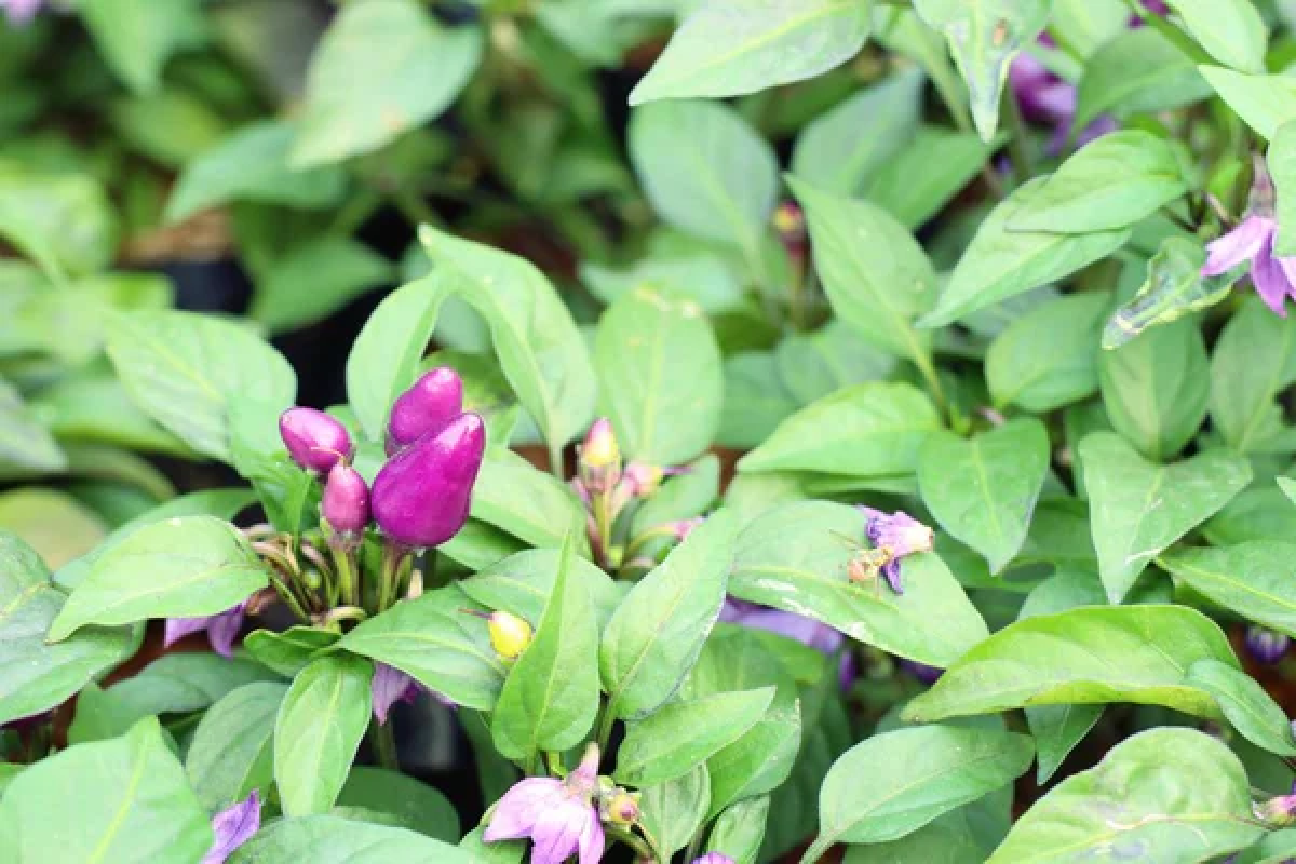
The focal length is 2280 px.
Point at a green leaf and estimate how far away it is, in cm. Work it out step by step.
Location: (1081, 662)
Edges: (903, 713), (1227, 644)
Apparent size = sqrt((1227 - 903)^2 + (713 - 644)^2) = 331 px
Actual size: about 4.8 cm
Depth = focal length * actual size / apparent size = 2280 * 4.8 / 331 = 33.1 cm
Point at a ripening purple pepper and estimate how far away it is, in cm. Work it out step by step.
Location: (430, 484)
Edges: (392, 538), (478, 417)
Apparent size = sqrt((478 - 392)^2 + (538 - 417)^2) = 148 px
Actual size: about 2.1 cm
Depth = focal length * actual size / apparent size = 2280 * 2.1 / 148 = 32.4 cm
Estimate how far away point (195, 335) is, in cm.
37.8
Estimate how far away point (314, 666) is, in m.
0.329
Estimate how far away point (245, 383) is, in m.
0.375
